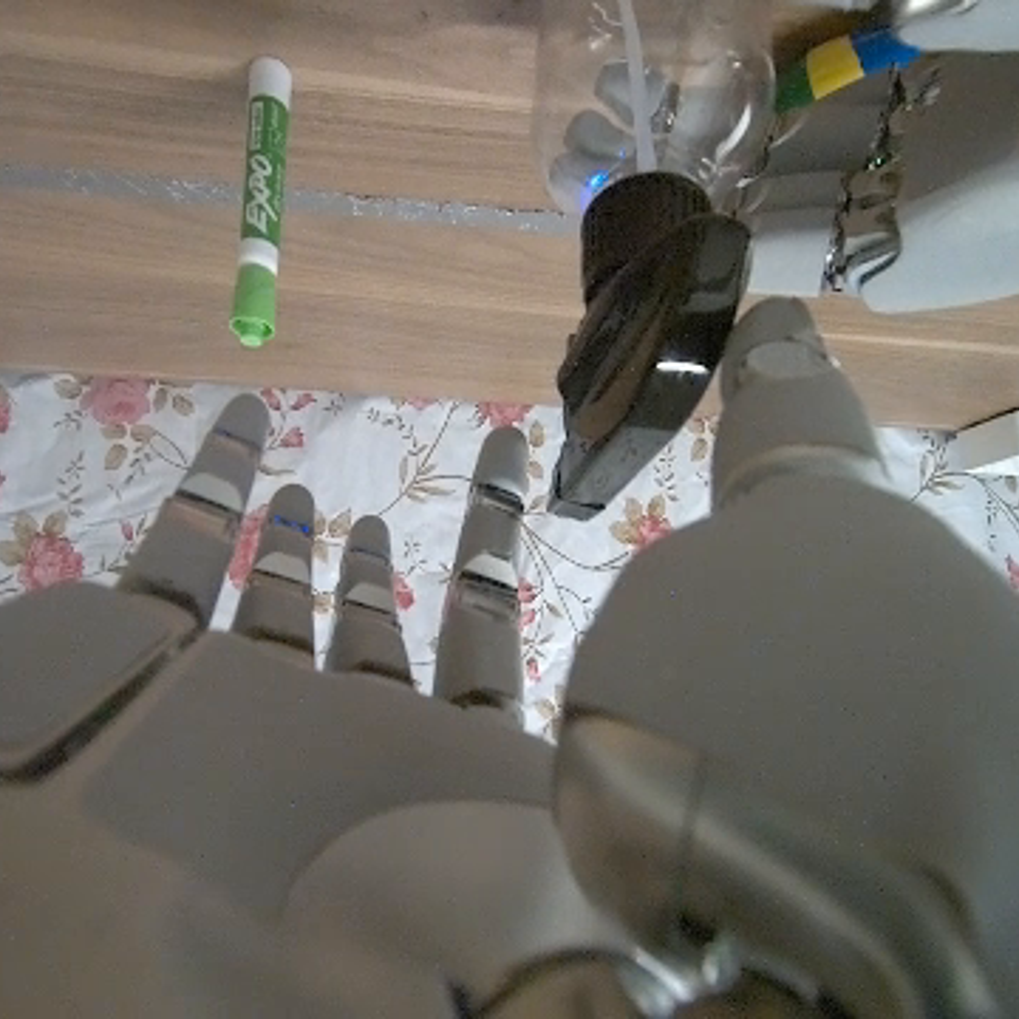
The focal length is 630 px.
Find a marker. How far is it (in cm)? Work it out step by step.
Position in the image: (258, 199)
Edge pixels: (251, 346), (272, 59)
Apparent size = sqrt((272 - 251)^2 + (346 - 59)^2) = 288 px
Actual size: about 12.2 cm
Distance from the camera = focal length * actual size / apparent size = 630 * 12.2 / 288 = 26.7 cm
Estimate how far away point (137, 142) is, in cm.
32.0
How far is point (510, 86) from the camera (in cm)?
29.0
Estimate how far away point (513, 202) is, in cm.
36.2
